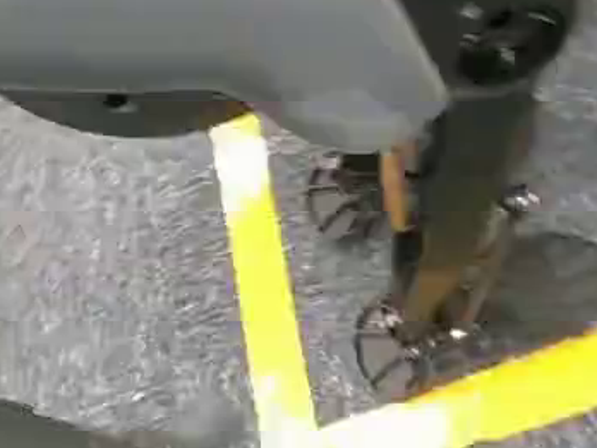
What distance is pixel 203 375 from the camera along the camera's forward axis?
755mm

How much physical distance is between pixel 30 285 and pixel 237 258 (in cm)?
29.6

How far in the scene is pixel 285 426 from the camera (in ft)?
2.270

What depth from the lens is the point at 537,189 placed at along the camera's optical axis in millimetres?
672

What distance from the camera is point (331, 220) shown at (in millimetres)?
755

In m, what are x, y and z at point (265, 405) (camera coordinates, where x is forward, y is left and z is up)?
(0.710, 0.032, -0.176)

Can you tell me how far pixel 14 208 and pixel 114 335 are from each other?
27.2 cm

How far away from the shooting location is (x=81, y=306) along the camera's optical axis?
869 mm

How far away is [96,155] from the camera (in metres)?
0.956

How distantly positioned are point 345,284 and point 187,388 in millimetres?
197

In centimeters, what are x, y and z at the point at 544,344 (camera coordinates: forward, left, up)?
(61.2, -20.7, -10.1)

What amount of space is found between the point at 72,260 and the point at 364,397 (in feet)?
1.388

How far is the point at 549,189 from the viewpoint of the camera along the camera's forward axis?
66.5 cm

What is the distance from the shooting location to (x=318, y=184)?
0.773 metres

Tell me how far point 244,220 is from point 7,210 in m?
0.374

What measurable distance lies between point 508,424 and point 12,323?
1.998 ft

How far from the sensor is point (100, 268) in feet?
2.880

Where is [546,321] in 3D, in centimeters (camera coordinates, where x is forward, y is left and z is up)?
(61.9, -21.0, -8.3)
